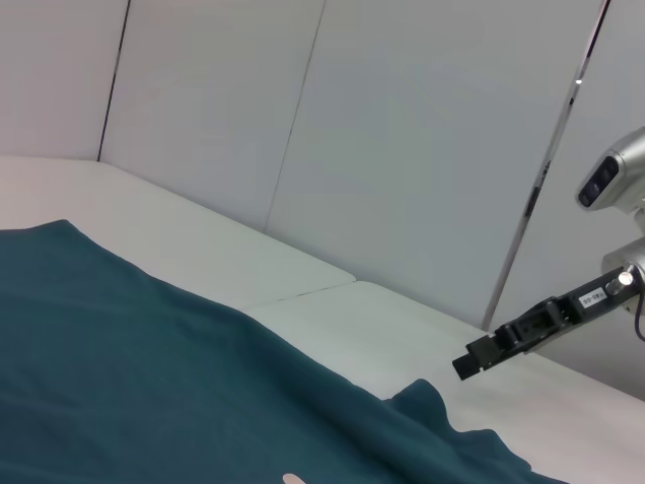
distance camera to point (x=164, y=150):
43 in
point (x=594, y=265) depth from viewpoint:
31 in
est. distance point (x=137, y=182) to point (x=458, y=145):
22 in
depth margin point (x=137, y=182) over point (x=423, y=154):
8 in
